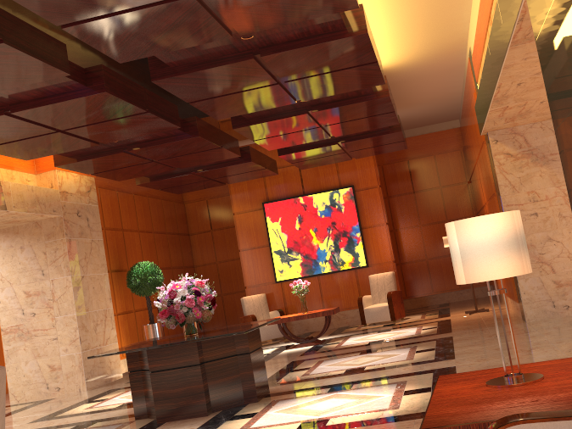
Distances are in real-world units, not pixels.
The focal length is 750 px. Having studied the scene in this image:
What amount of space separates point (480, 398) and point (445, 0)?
276 inches

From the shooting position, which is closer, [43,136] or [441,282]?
[43,136]

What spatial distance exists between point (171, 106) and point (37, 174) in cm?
376

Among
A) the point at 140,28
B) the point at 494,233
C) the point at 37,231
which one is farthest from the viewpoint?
the point at 37,231

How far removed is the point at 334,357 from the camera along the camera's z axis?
34.0 feet

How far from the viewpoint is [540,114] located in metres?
9.93

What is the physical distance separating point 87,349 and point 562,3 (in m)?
9.86

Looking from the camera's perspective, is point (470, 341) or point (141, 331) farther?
point (141, 331)

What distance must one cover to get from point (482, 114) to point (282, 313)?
22.5 ft

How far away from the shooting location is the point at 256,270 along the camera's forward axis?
16.1m

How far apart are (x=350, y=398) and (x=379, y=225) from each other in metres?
9.03

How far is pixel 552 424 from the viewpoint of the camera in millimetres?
2269

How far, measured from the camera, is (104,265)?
13.1 meters

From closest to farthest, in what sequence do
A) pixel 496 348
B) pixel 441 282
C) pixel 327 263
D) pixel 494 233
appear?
pixel 494 233
pixel 496 348
pixel 327 263
pixel 441 282

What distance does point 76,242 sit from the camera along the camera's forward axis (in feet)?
40.2

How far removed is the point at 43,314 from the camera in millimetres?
11917

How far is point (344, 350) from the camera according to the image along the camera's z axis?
11009mm

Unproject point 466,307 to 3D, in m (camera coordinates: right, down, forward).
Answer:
(3.64, 1.87, 15.12)

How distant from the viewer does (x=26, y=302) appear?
472 inches

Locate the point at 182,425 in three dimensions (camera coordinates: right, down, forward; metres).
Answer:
(-0.96, 1.94, 7.02)

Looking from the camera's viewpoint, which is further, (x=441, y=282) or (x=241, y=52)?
(x=441, y=282)

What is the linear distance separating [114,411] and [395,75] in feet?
22.8

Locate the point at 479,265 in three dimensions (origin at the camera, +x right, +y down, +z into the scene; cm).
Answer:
(83, 22, 321)
